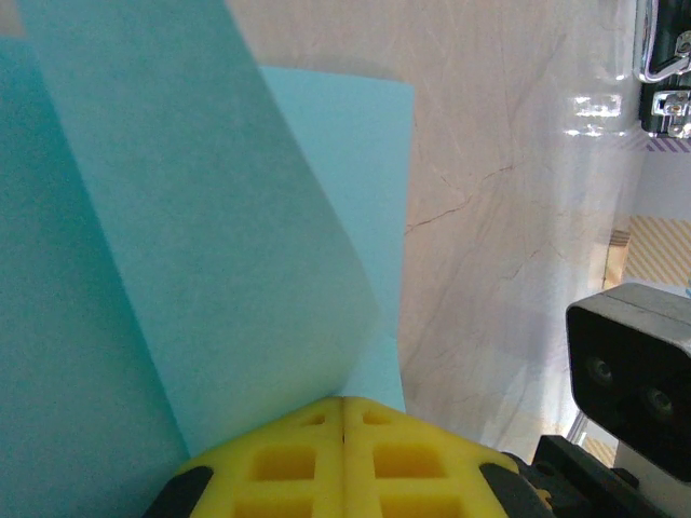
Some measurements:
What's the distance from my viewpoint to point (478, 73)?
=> 120 millimeters.
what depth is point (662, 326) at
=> 112 millimeters.
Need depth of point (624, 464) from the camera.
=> 150 millimeters.
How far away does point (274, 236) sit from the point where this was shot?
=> 73 millimeters.
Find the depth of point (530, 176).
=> 177 millimeters.
